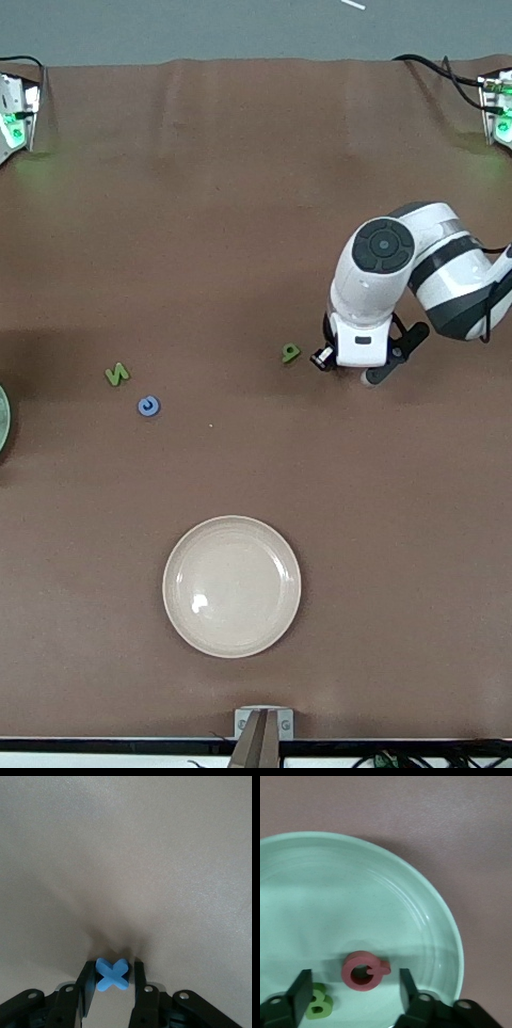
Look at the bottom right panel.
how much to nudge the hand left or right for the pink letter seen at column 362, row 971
0.2 inches to the right
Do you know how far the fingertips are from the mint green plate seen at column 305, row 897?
2.9 inches
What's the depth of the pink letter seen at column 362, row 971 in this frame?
6.4 inches
